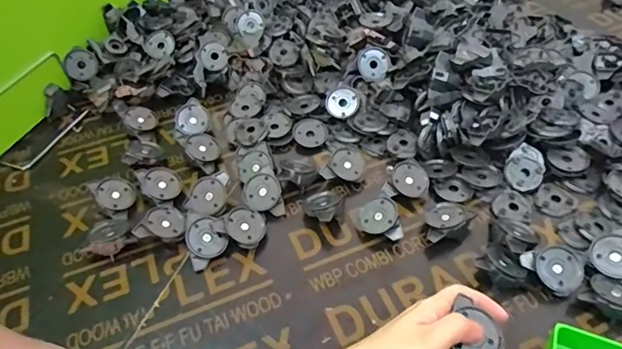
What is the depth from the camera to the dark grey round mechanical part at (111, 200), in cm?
53.2
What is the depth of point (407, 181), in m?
0.519
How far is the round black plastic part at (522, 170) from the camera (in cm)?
52.7
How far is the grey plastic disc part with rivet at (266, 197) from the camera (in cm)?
52.2
